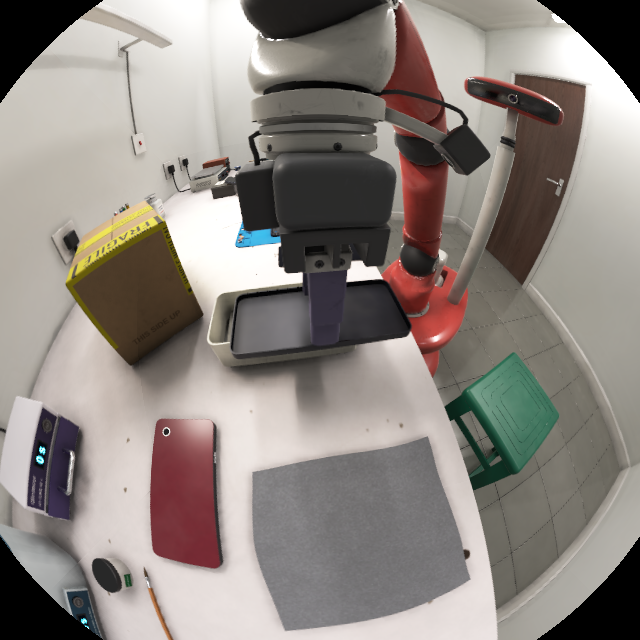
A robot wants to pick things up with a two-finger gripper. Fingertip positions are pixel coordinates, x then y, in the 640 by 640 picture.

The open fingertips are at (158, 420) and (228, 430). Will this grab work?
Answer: No

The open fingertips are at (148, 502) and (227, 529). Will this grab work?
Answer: Yes

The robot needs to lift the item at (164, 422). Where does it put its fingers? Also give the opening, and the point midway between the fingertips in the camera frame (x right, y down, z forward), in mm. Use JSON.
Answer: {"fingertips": [[148, 484], [226, 494]], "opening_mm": 90, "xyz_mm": [-128, 160, 150]}

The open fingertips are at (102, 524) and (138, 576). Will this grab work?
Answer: No

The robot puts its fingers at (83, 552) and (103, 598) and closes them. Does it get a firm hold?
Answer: No

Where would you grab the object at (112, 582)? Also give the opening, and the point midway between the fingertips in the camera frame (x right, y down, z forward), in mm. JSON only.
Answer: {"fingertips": [[106, 548], [130, 598]], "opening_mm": 61, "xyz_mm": [-203, 255, 58]}

